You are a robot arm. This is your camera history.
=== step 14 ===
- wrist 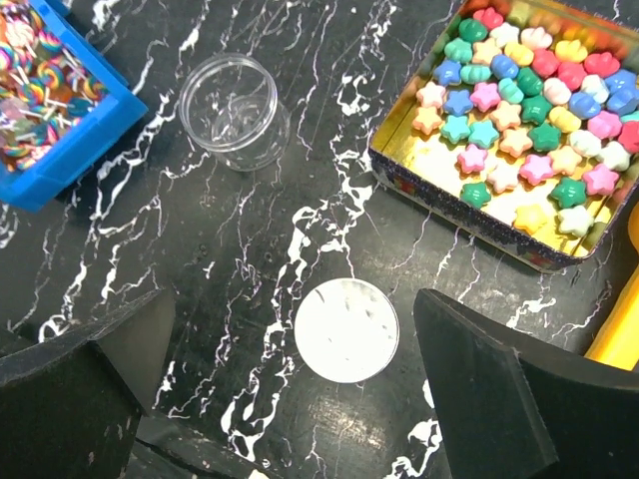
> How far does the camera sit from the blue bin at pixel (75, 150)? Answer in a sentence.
The depth of the blue bin at pixel (75, 150) is 38.7 cm.
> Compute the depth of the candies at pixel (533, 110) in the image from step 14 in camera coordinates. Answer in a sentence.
The distance between the lens and the candies at pixel (533, 110) in the image from step 14 is 34.9 cm.
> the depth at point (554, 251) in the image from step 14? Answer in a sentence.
The distance between the lens and point (554, 251) in the image from step 14 is 29.1 cm.
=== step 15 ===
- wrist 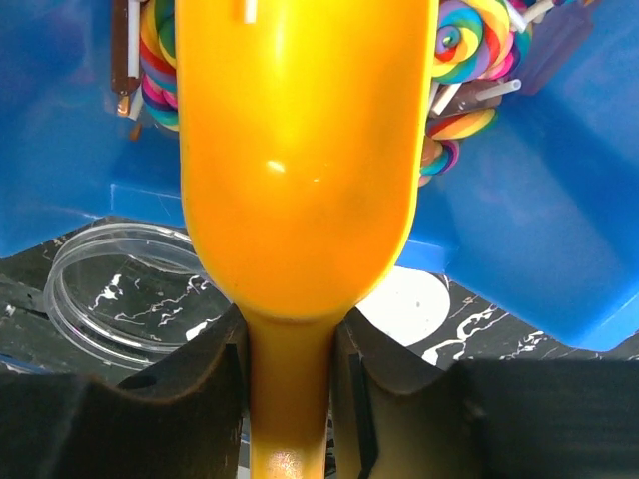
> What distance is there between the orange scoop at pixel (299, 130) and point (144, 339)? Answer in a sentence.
The Euclidean distance from the orange scoop at pixel (299, 130) to point (144, 339) measures 24.6 cm.
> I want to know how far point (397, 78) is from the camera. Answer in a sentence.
Looking through the camera, point (397, 78) is about 9.8 cm away.
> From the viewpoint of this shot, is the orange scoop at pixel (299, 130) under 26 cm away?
Yes
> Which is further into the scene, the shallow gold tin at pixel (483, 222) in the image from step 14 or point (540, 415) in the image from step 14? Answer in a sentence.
Of the pair the shallow gold tin at pixel (483, 222) in the image from step 14 and point (540, 415) in the image from step 14, the one farther out is the shallow gold tin at pixel (483, 222) in the image from step 14.
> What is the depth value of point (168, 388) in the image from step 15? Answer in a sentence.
In camera coordinates, point (168, 388) in the image from step 15 has a depth of 7.0 cm.
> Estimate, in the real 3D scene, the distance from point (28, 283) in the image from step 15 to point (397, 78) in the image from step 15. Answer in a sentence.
Between point (28, 283) in the image from step 15 and point (397, 78) in the image from step 15, the distance is 25.2 cm.
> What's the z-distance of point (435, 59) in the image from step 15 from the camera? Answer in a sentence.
The distance from the camera to point (435, 59) in the image from step 15 comes out to 12.0 cm.
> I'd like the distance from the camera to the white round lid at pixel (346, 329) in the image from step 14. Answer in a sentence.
The estimated depth of the white round lid at pixel (346, 329) in the image from step 14 from the camera is 34.6 cm.
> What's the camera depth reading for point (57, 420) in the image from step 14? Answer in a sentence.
The camera sees point (57, 420) in the image from step 14 at a depth of 7.6 cm.
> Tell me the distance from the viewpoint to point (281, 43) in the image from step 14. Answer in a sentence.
The camera depth at point (281, 43) in the image from step 14 is 42.5 cm.
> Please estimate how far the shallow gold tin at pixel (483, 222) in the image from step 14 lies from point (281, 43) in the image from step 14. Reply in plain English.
Straight-line distance, the shallow gold tin at pixel (483, 222) in the image from step 14 to point (281, 43) in the image from step 14: 26.2 cm.
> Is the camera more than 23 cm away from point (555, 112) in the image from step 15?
No
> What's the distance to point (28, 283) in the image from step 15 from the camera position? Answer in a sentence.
Looking through the camera, point (28, 283) in the image from step 15 is about 24.9 cm away.
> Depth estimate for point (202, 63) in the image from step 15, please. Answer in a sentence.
The camera depth at point (202, 63) in the image from step 15 is 9.6 cm.
